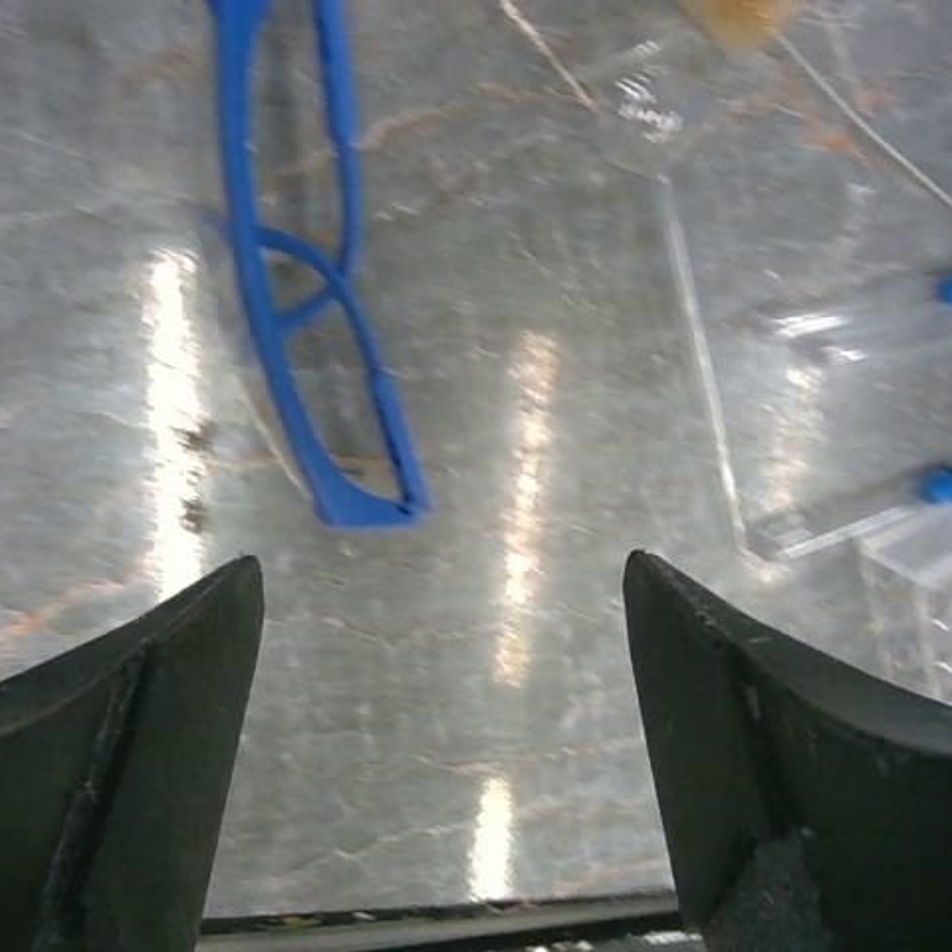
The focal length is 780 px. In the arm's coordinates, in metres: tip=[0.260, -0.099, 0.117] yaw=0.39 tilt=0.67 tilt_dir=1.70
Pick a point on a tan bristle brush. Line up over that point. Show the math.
Tan bristle brush: at (742, 30)
Going straight down, the gripper lands at: (388, 474)
Offset right in the image ~ 0.106 m
Offset up in the image ~ 0.126 m
Image right, in the arm's axes = (cos(yaw), sin(yaw)) = (cos(0.39), sin(0.39)) = (0.925, 0.380)
Image up, in the arm's axes = (-sin(yaw), cos(yaw)) = (-0.380, 0.925)
Move = offset right * image right + offset up * image up = 0.106 * (0.925, 0.380) + 0.126 * (-0.380, 0.925) = (0.050, 0.157) m
New position = tip + move = (0.260, -0.099) + (0.050, 0.157) = (0.310, 0.058) m
Length of the move = sqrt(0.050**2 + 0.157**2) = 0.165 m
Lined up already (within 0.02 m)? 0.165 >= 0.02, so no
